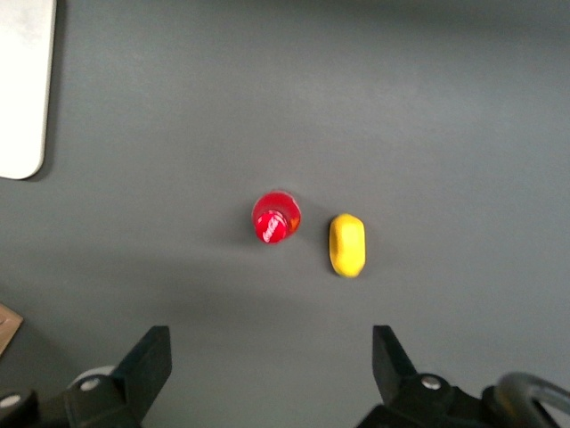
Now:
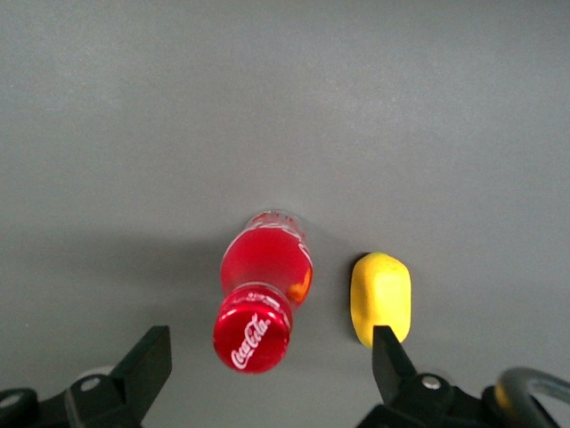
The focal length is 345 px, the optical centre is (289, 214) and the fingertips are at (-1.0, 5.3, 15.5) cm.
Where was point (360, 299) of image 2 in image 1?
[334, 242]
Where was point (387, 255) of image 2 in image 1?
[350, 215]
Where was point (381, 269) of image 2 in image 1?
[345, 222]
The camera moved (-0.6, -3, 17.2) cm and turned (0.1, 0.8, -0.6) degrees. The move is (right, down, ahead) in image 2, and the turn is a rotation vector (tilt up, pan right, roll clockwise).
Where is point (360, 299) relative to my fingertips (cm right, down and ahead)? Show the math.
Same point in image 1: (334, 242)
Lens distortion: small
With the camera's turn undone = (334, 242) rotated by (-0.1, -0.8, 0.6) degrees = (329, 243)
Parallax in y = 243 - 299 = -56 px
Pixels from centre = 243 - 214 = 29 px
Depth = (focal length × move down - pixels from centre × move ahead) / parallax = (345 × (-3) - 29 × 17.2) / (-56) = (-1035 - 498.8) / (-56) = -1533.8 / (-56) = 27.4 cm
Right of the camera = (x - centre x) × depth / focal length = (360 - 289) × 27.4 / 345 = 5.6 cm
Down from the camera = (y - centre y) × depth / focal length = (299 - 214) × 27.4 / 345 = 6.8 cm
From the fingertips = (right, down, depth) - fingertips = (5.6, 6.8, 27.4) - (-1.0, 5.3, 15.5) = (6.6, 1.5, 11.9) cm
Between the fingers? no
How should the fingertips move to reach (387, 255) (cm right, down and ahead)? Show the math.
Same point in image 1: (350, 215)
Lens distortion: small
With the camera's turn undone = (350, 215) rotated by (-0.1, -0.8, 0.6) degrees = (345, 216)
Parallax in x = 345 - 387 = -42 px
Pixels from centre = 345 - 289 = 56 px
Depth = (focal length × move right - pixels from centre × move ahead) / parallax = (345 × (-0.6) - 56 × 17.2) / (-42) = (-207 - 963.2) / (-42) = -1170.2 / (-42) = 27.9 cm
Right of the camera = (x - centre x) × depth / focal length = (387 - 289) × 27.9 / 345 = 7.9 cm
Down from the camera = (y - centre y) × depth / focal length = (255 - 214) × 27.9 / 345 = 3.3 cm
From the fingertips = (right, down, depth) - fingertips = (7.9, 3.3, 27.9) - (-1.0, 5.3, 15.5) = (8.9, -2.0, 12.4) cm
Between the fingers? no
